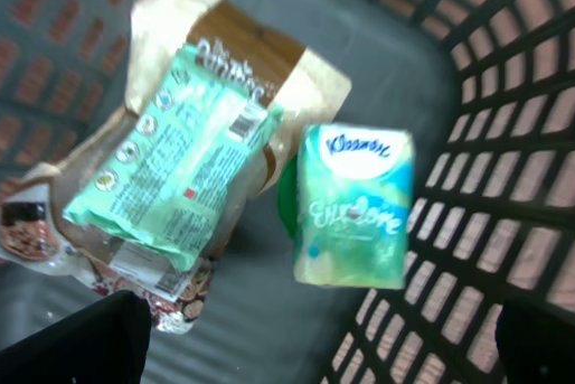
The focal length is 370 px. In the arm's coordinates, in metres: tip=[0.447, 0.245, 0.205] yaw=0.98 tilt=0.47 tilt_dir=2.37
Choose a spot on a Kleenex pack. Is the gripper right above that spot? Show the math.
Kleenex pack: pixel (354, 158)
Going straight down, the gripper lands at: (302, 257)
Offset right in the image: about 0.023 m
Offset up in the image: about 0.046 m
Image right, in the arm's axes = (cos(yaw), sin(yaw)) = (cos(0.98), sin(0.98)) = (0.557, 0.830)
Image up, in the arm's axes = (-sin(yaw), cos(yaw)) = (-0.830, 0.557)
Move = offset right * image right + offset up * image up = 0.023 * (0.557, 0.830) + 0.046 * (-0.830, 0.557) = (-0.025, 0.045) m
Target = tip + move = (0.447, 0.245) + (-0.025, 0.045) = (0.422, 0.290) m
Distance to move = sqrt((-0.025)^2 + 0.045^2) = 0.051 m
Lined up (within 0.02 m)? 0.051 >= 0.02, so no
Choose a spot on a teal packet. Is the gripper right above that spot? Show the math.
Teal packet: pixel (152, 197)
Going straight down, the gripper lands at: (302, 257)
Offset right in the image: about -0.085 m
Offset up in the image: about 0.025 m
Image right, in the arm's axes = (cos(yaw), sin(yaw)) = (cos(0.98), sin(0.98)) = (0.557, 0.830)
Image up, in the arm's axes = (-sin(yaw), cos(yaw)) = (-0.830, 0.557)
Move = offset right * image right + offset up * image up = -0.085 * (0.557, 0.830) + 0.025 * (-0.830, 0.557) = (-0.068, -0.057) m
Target = tip + move = (0.447, 0.245) + (-0.068, -0.057) = (0.379, 0.188) m
Distance to move = sqrt((-0.068)^2 + (-0.057)^2) = 0.089 m
Lined up (within 0.02 m)? 0.089 >= 0.02, so no
